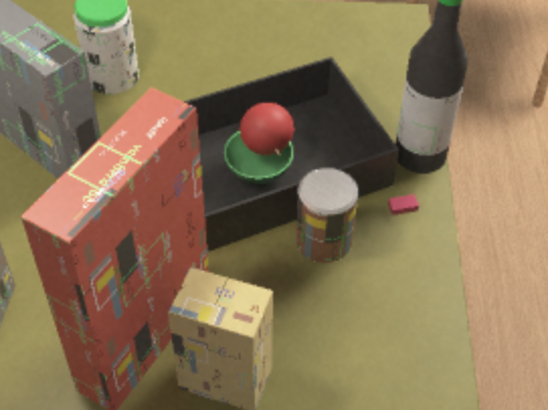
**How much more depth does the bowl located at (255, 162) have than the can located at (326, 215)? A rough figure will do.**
Around 18 cm

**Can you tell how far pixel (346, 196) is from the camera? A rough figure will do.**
Around 113 cm

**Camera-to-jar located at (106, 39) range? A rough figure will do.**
Around 130 cm

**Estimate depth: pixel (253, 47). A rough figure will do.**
Around 146 cm

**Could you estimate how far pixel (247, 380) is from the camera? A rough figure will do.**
Around 102 cm

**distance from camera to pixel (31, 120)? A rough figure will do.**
Around 123 cm

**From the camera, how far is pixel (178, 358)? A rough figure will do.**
Around 104 cm

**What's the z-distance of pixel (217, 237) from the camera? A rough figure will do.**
Around 120 cm

